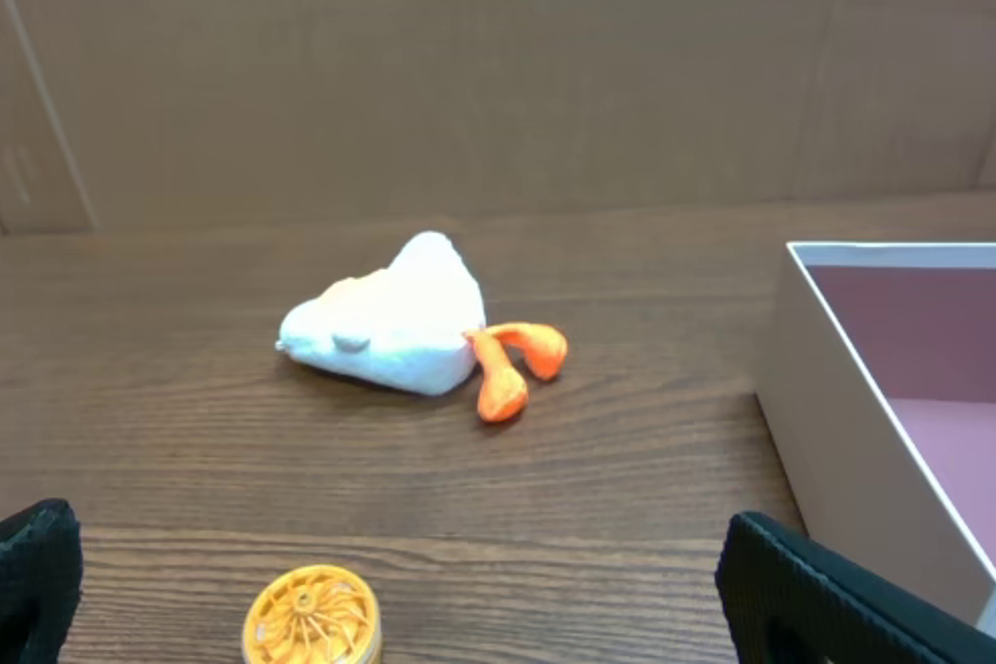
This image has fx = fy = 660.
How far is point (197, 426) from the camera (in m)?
0.387
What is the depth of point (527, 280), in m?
0.497
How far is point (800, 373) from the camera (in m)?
0.290
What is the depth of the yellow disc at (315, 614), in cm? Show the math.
Physical size ≈ 4.9 cm
Edges: (247, 614), (377, 614)
Size in the image = 377 - 247 = 130 px
Distance from the camera = focal length · physical size / size in the image = 660 · 4.9 / 130 = 24.9 cm
